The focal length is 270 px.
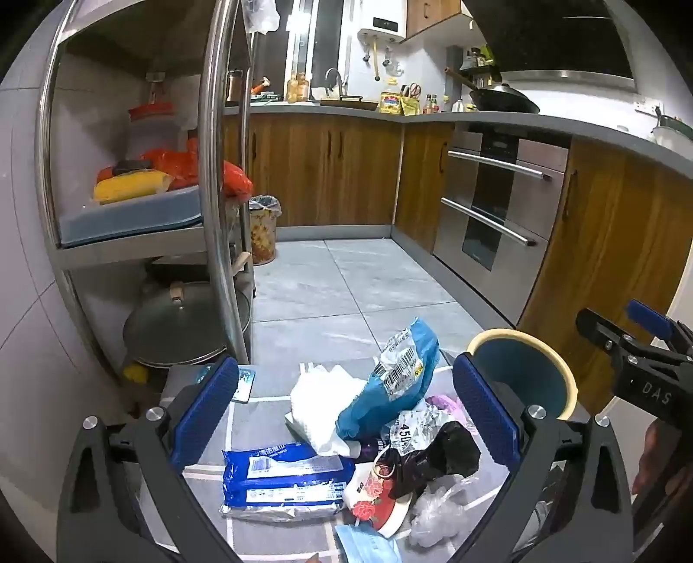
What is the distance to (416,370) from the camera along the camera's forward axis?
30.3cm

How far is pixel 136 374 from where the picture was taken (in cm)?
37.2

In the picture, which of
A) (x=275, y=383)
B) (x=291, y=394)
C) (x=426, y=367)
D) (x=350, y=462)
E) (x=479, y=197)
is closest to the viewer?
(x=350, y=462)

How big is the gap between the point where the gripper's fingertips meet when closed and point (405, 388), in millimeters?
189

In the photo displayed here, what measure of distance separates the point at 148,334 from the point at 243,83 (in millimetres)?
777

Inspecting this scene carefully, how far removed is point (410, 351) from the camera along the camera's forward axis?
302 mm

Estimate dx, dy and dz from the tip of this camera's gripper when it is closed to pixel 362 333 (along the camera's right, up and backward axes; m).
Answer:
(0.068, -0.131, -0.763)

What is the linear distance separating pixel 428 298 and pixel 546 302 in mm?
548

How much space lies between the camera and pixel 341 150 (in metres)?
1.354

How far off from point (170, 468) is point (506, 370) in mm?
658

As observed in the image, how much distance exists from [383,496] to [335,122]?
152.8cm

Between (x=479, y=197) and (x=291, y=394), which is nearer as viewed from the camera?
(x=291, y=394)

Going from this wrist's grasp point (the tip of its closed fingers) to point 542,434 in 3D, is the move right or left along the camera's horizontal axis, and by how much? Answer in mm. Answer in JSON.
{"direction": "right", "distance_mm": 56}

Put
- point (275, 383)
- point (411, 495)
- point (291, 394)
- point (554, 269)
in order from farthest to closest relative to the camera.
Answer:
point (554, 269) > point (275, 383) > point (291, 394) > point (411, 495)

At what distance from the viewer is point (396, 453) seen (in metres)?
0.248

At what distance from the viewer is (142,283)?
0.698 meters

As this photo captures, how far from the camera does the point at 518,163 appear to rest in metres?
0.661

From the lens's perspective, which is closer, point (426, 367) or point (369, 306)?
point (426, 367)

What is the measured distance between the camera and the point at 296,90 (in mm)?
1570

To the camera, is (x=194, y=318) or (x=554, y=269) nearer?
(x=194, y=318)

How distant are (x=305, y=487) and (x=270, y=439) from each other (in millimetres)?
100

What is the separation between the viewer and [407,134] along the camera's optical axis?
1.338 m

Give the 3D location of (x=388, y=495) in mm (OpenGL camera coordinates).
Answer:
(50, -231, -221)

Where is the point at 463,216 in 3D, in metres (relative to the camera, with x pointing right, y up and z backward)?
(0.497, 0.279, -0.996)

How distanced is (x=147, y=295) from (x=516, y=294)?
3.847 ft

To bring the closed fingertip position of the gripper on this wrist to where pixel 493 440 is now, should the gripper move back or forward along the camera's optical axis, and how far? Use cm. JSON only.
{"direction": "back", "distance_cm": 6.4}

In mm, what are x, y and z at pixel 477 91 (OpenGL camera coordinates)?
(611, 877, -858)
